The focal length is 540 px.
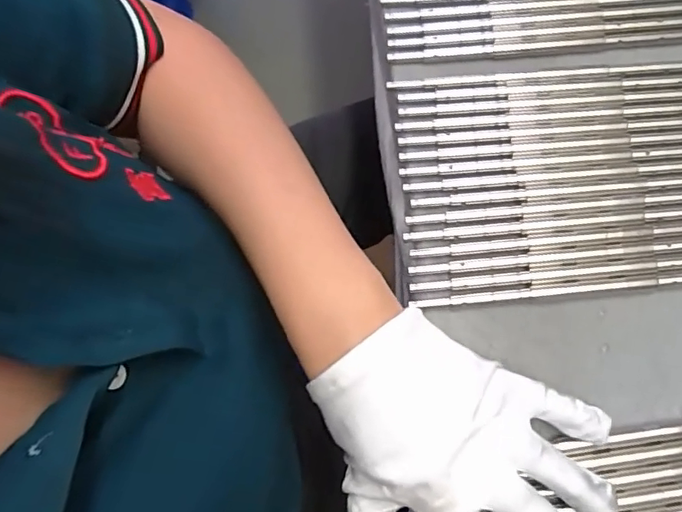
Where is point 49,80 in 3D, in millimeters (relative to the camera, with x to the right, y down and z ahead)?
(-120, -75, 255)

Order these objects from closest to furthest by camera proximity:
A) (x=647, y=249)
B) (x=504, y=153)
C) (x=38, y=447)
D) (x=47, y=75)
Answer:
(x=38, y=447) < (x=47, y=75) < (x=647, y=249) < (x=504, y=153)

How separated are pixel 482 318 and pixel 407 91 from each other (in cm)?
15.3

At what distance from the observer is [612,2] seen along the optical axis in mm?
339

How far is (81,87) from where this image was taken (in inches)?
10.48

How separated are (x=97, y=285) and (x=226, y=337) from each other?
0.062m

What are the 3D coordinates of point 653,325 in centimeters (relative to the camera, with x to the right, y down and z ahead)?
(17.8, 4.0, 28.1)

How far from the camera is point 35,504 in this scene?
6.69 inches

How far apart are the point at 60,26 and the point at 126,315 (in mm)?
136

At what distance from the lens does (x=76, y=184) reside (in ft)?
0.747

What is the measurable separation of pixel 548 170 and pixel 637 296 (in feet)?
0.300

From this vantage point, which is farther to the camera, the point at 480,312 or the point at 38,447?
the point at 480,312

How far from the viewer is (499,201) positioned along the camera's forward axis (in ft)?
1.023

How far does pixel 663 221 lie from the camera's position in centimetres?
29.3

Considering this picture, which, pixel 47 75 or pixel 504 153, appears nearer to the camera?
pixel 47 75

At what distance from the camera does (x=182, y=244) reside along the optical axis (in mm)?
260

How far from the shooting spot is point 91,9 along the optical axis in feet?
0.914

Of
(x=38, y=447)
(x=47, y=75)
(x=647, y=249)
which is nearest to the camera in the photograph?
(x=38, y=447)

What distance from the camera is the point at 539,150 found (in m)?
0.317

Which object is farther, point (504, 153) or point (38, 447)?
point (504, 153)

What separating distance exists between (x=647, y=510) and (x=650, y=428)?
1.60 inches

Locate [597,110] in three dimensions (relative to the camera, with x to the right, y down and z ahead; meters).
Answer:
(0.163, -0.092, 0.318)
